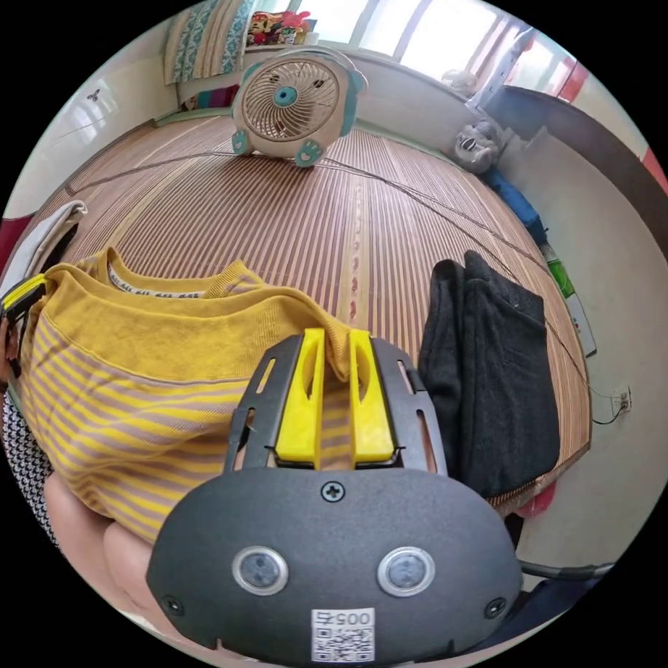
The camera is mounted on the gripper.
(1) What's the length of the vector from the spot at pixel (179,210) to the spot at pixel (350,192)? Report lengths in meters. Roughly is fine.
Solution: It comes to 0.36 m.
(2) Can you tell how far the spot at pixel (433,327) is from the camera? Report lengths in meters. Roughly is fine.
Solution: I'd say 0.26 m.
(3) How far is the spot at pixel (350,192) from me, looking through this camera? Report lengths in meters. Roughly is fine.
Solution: It's roughly 0.39 m from the lens.
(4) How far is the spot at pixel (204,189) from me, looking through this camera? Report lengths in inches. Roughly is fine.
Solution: 12 in from the camera.
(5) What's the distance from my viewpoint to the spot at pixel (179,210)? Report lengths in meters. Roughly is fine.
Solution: It's about 0.28 m away.
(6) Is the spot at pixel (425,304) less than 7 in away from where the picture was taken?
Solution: No
